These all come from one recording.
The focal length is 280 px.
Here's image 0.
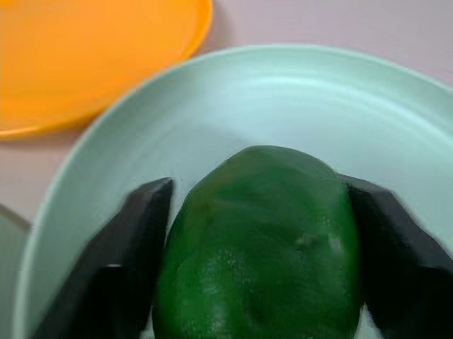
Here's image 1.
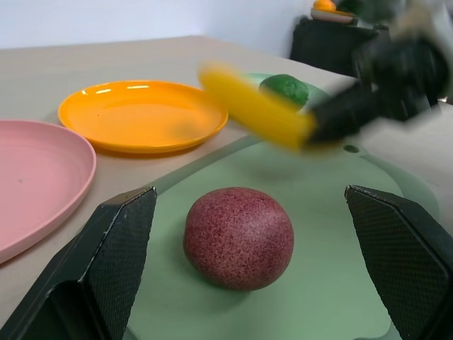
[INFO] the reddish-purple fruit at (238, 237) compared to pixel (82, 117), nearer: The reddish-purple fruit at (238, 237).
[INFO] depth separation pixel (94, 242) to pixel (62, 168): 18 cm.
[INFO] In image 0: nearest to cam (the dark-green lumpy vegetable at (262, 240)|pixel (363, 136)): The dark-green lumpy vegetable at (262, 240).
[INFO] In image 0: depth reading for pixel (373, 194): 7 cm.
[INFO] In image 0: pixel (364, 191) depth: 8 cm.
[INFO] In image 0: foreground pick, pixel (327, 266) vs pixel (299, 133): Pixel (327, 266).
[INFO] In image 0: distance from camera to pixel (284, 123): 14 cm.
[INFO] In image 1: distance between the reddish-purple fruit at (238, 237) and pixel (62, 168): 18 cm.
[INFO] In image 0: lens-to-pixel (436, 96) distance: 15 cm.
